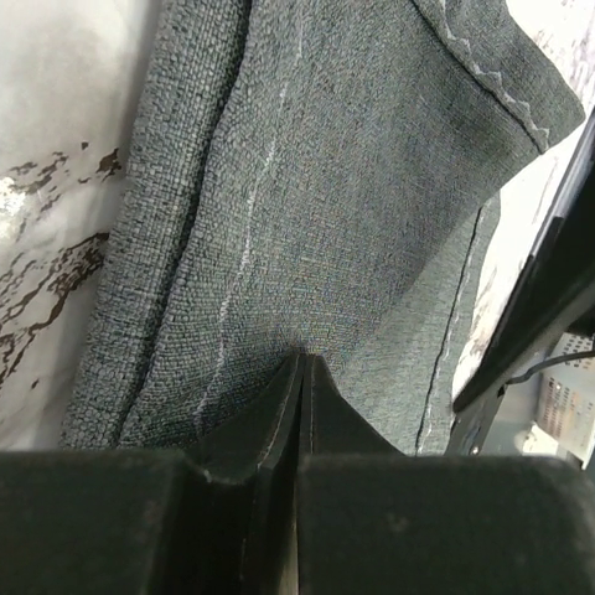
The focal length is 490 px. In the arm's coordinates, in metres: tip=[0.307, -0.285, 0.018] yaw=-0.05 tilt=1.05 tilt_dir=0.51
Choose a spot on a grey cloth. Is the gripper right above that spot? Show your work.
Grey cloth: at (377, 117)
Going straight down, the gripper lands at: (302, 363)
Error right in the image ~ 0.033 m
Error up in the image ~ 0.071 m
Image right, in the arm's axes = (cos(yaw), sin(yaw)) = (cos(-0.05), sin(-0.05)) = (0.999, -0.050)
Image up, in the arm's axes = (-sin(yaw), cos(yaw)) = (0.050, 0.999)
Move = error right * image right + error up * image up = 0.033 * (0.999, -0.050) + 0.071 * (0.050, 0.999) = (0.037, 0.069) m
New position = tip + move = (0.307, -0.285) + (0.037, 0.069) = (0.344, -0.216) m
Distance to move = sqrt(0.037**2 + 0.069**2) = 0.078 m
Lined up (within 0.02 m)? 0.078 >= 0.02, so no
